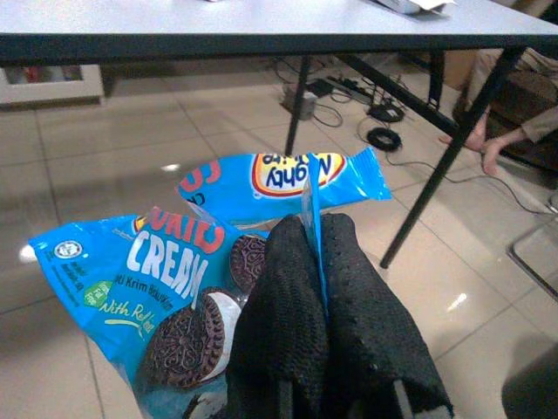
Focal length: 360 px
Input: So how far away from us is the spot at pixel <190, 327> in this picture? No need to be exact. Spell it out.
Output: Eleven centimetres
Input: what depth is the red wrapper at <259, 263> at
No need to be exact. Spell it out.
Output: Not found
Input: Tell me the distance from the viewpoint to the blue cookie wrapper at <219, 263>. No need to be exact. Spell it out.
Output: Thirteen centimetres
